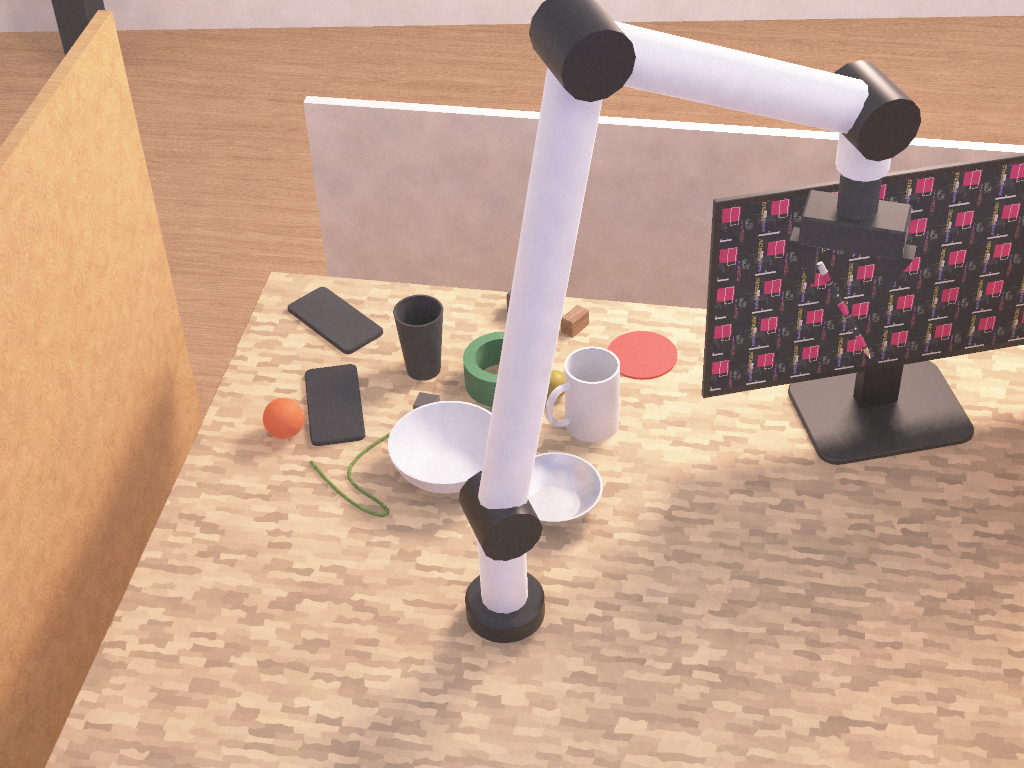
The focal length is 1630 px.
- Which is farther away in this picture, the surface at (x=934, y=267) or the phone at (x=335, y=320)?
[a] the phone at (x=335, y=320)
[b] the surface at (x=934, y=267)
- a
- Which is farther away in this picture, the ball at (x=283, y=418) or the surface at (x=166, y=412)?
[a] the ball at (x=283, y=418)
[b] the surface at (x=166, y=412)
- b
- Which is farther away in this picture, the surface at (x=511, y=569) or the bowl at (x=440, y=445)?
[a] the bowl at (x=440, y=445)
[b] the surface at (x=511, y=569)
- a
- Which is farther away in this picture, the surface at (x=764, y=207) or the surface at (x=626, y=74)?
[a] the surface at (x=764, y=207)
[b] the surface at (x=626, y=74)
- a
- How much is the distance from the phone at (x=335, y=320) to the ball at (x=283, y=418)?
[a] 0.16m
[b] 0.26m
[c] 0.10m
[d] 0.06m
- b
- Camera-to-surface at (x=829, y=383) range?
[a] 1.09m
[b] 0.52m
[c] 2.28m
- c
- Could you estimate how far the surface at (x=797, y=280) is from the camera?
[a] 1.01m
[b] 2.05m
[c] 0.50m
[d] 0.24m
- b
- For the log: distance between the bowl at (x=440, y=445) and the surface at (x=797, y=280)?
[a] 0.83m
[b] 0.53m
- b
